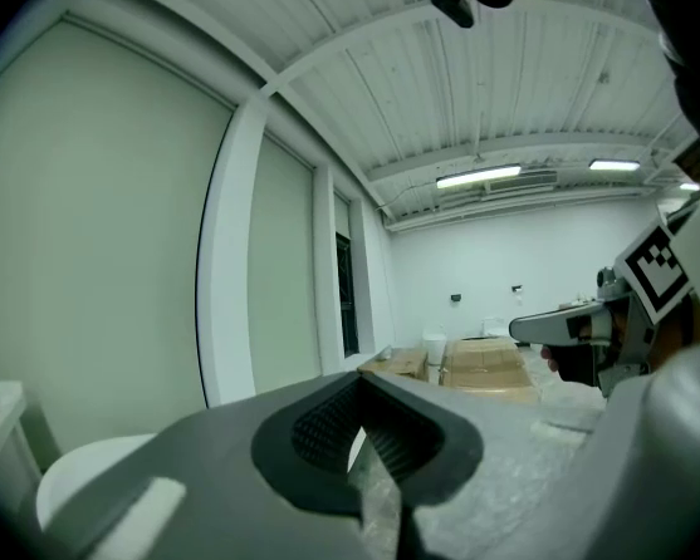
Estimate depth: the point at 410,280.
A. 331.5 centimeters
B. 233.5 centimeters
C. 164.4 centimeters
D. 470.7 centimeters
A
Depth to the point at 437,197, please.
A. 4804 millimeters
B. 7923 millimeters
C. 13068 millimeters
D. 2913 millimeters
D
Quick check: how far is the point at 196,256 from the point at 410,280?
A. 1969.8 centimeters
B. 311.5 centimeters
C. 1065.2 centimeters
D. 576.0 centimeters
B
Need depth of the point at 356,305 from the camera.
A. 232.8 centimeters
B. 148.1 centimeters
A
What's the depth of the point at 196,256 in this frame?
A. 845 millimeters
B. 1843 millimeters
A
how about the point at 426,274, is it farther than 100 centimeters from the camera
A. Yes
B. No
A
